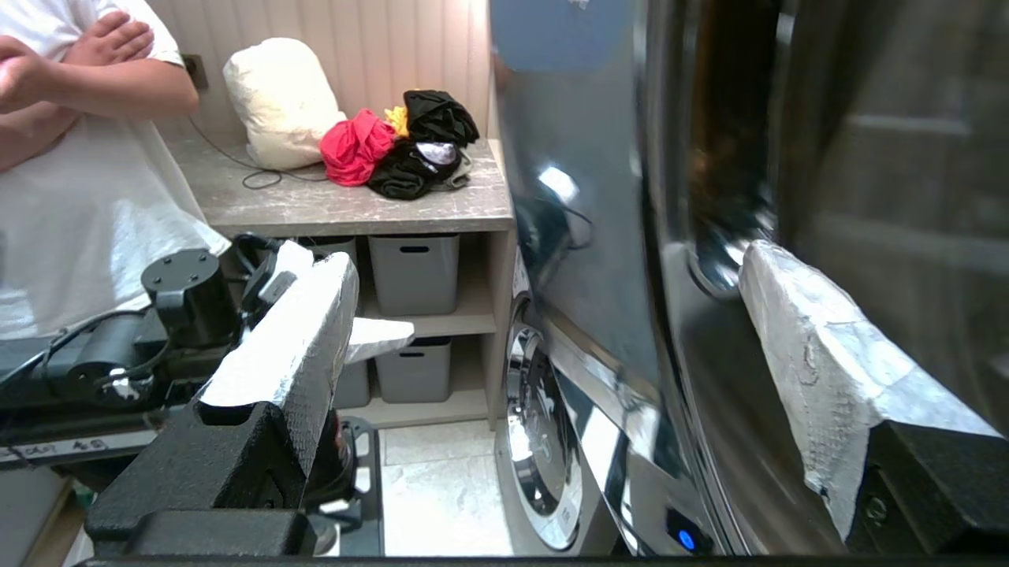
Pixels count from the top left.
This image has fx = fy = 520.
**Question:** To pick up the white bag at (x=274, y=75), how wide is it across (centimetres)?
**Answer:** 25.0 centimetres

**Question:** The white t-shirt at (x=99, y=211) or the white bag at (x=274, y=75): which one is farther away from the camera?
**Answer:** the white bag

